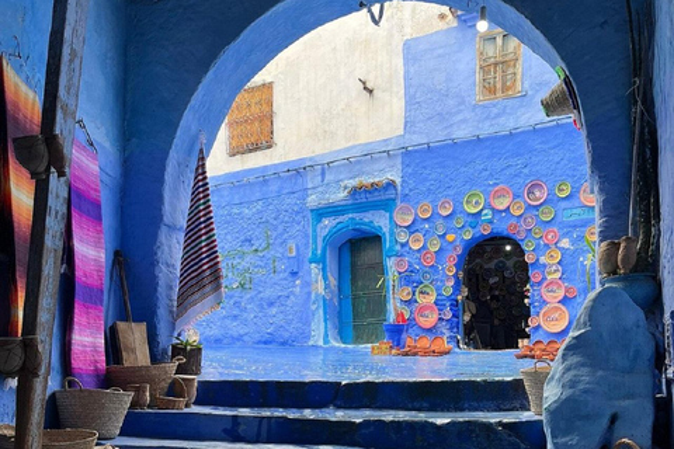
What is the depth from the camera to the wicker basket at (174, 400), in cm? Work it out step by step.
Edge pixels: (175, 377), (175, 409)
Actual span across the view ≈ 19.7 cm
Span in pixels = 409 - 377 = 32 px
Focal length ≈ 710 px
Distance from the camera = focal length * actual span / span in pixels = 710 * 19.7 / 32 = 437.1 cm
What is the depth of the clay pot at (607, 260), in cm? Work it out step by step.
Edge pixels: (609, 240), (606, 276)
Actual span across the view ≈ 18.7 cm
Span in pixels = sqrt((609 - 606)^2 + (276 - 240)^2) = 36 px
Distance from the camera = focal length * actual span / span in pixels = 710 * 18.7 / 36 = 368.8 cm
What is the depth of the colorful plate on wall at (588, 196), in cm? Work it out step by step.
Edge pixels: (582, 184), (594, 206)
Actual span across the view ≈ 36.0 cm
Span in pixels = sqrt((594 - 582)^2 + (206 - 184)^2) = 25 px
Distance from the camera = focal length * actual span / span in pixels = 710 * 36.0 / 25 = 1022.4 cm
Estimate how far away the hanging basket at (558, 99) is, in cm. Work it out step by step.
Edge pixels: (559, 81), (569, 115)
Actual span across the view ≈ 24.6 cm
Span in pixels = sqrt((569 - 559)^2 + (115 - 81)^2) = 35 px
Distance from the camera = focal length * actual span / span in pixels = 710 * 24.6 / 35 = 499.0 cm
